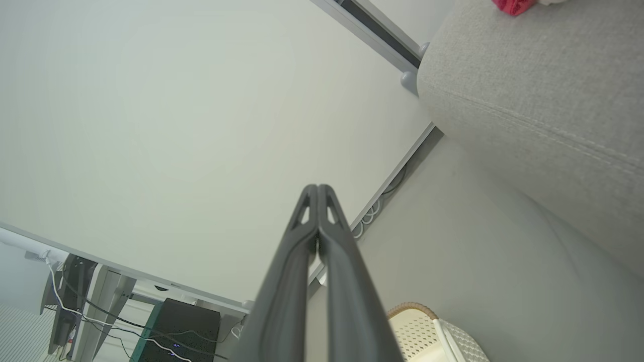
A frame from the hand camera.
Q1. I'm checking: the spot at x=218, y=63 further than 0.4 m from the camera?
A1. Yes.

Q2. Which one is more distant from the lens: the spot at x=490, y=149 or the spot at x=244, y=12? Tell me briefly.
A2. The spot at x=244, y=12, it's more distant.

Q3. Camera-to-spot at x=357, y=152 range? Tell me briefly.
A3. I'd say 0.729 m.

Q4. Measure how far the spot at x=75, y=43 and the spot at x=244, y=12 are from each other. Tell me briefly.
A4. I get 0.380 m.

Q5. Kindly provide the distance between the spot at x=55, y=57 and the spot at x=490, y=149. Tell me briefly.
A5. About 0.860 m apart.

